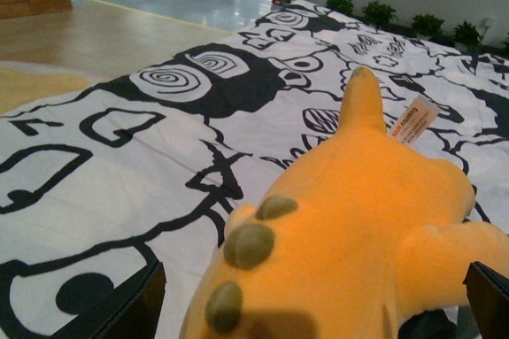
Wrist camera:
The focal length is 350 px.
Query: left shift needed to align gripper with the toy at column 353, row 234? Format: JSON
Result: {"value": false}
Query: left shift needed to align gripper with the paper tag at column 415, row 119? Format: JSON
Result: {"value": false}
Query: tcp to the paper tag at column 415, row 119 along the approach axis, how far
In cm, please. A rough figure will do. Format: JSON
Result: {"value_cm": 18}
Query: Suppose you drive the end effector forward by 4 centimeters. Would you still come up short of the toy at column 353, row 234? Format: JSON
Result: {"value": true}
